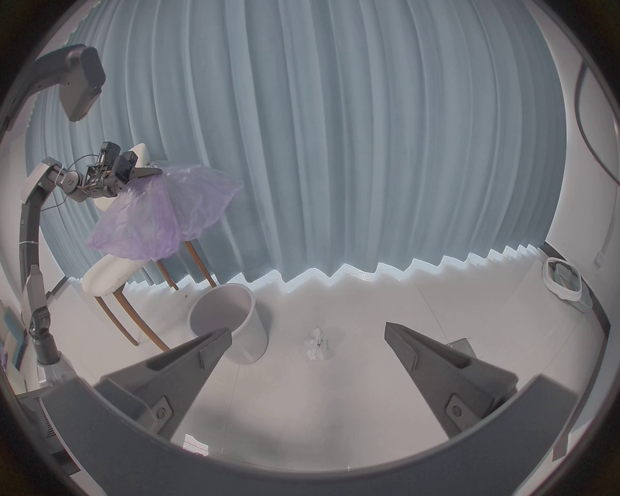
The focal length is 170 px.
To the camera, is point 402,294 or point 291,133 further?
point 402,294

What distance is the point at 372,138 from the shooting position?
0.51 metres

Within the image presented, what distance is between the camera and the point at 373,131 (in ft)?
1.62

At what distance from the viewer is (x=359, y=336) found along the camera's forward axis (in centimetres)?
58.6

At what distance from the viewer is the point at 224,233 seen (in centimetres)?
71.1

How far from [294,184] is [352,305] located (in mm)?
563

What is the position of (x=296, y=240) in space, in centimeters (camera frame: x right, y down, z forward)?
(-6.0, -4.0, 76.8)

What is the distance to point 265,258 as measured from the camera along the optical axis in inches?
33.16

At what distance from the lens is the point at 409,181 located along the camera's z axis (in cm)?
59.6

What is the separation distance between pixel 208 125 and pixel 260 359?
883 millimetres

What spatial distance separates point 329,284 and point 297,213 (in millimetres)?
385

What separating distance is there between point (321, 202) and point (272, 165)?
0.24 meters

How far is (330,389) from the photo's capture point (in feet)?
1.42

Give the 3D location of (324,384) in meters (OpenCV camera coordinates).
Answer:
(0.047, 0.436, 0.448)

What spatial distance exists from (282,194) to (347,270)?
1.716 ft

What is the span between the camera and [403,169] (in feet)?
1.86

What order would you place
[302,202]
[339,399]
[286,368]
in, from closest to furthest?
[339,399]
[286,368]
[302,202]

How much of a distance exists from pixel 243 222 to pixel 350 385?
749 millimetres

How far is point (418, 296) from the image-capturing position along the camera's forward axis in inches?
27.50

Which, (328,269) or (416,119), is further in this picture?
(328,269)

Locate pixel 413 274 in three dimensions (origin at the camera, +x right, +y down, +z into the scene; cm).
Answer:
(56.0, 13.6, 81.6)

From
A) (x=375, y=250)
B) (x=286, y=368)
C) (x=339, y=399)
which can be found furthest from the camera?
(x=375, y=250)

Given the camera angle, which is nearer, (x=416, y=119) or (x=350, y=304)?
(x=416, y=119)
